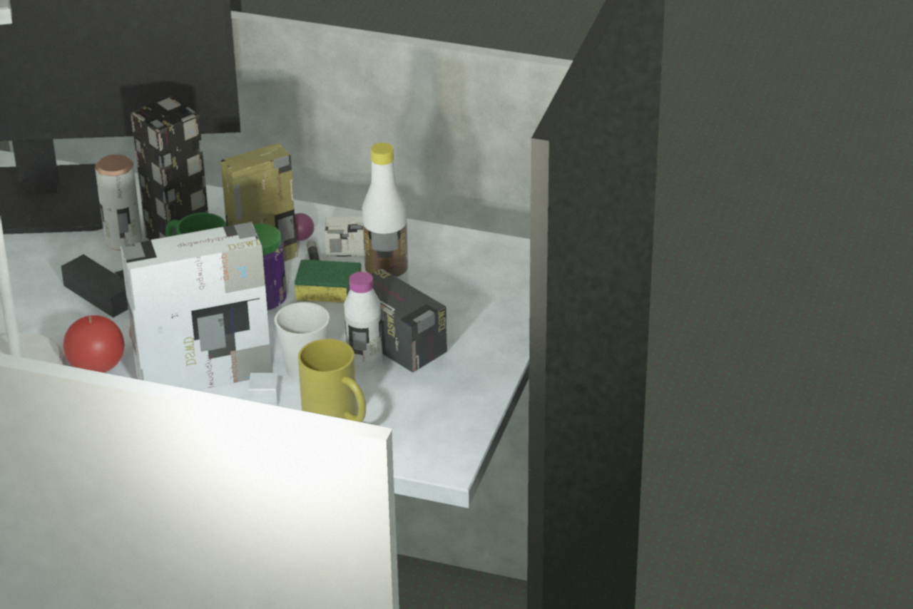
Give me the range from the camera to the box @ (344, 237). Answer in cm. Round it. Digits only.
308
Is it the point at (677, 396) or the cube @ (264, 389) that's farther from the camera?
point at (677, 396)
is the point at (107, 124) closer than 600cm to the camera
yes
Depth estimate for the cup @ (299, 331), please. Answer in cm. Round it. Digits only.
289
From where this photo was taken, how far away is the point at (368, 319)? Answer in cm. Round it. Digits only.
284
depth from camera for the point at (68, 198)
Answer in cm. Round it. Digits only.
321
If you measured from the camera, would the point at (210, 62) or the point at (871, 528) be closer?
point at (210, 62)
